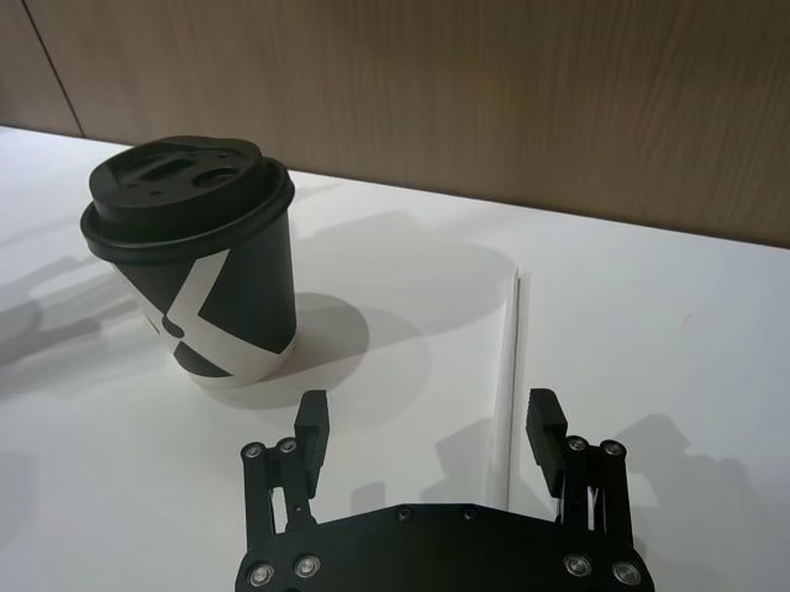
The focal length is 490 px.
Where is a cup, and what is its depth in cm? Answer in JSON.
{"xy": [188, 212], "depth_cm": 18.4}
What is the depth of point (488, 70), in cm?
34.1
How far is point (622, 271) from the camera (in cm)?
30.8
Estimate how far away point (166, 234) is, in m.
0.184
